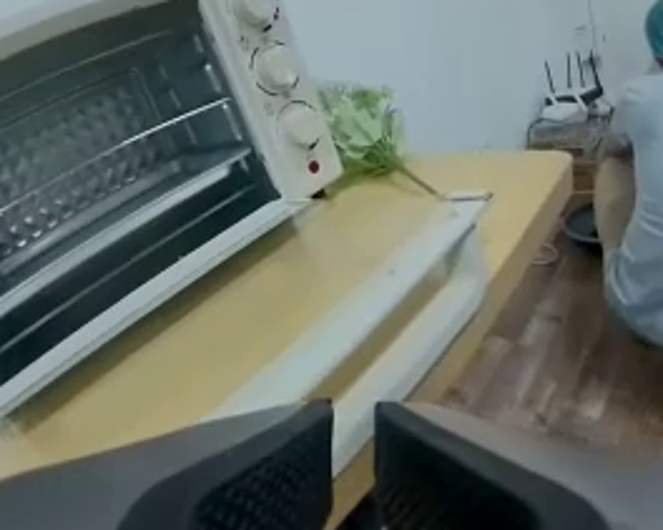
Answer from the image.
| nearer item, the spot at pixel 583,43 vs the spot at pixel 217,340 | the spot at pixel 217,340 |
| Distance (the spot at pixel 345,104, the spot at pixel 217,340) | 12.0 inches |
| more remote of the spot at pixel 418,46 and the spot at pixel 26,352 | the spot at pixel 418,46 |
